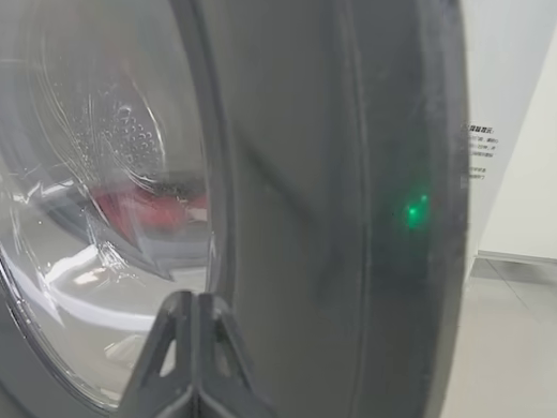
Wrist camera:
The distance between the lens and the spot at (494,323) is 1080 mm.
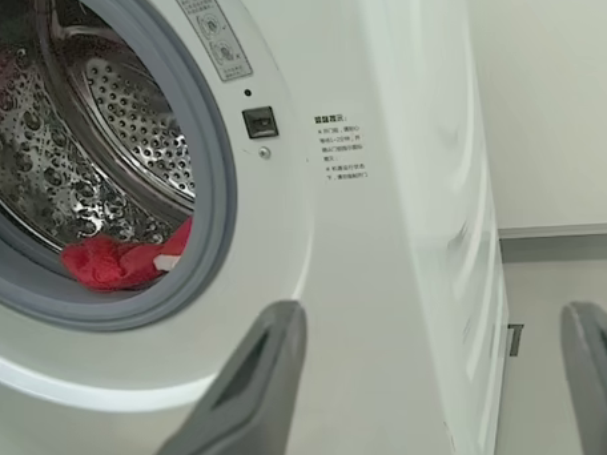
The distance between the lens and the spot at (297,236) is 499 mm.
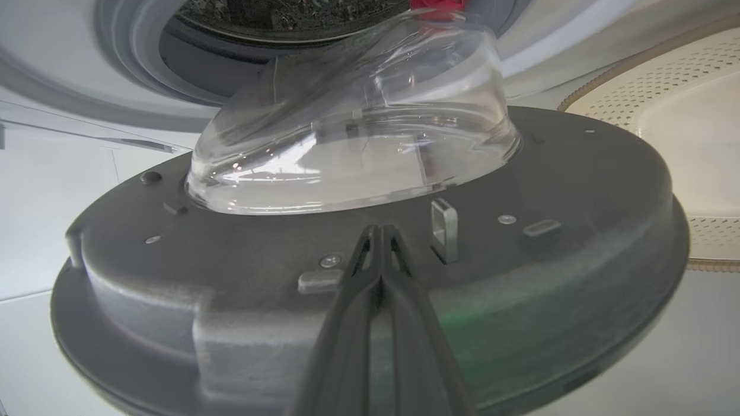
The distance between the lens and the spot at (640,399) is 413 mm.
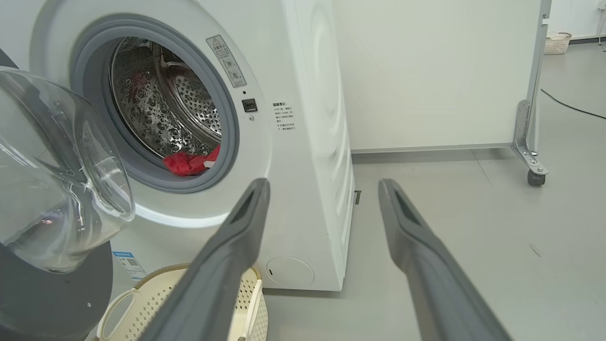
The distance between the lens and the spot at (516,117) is 885 mm.
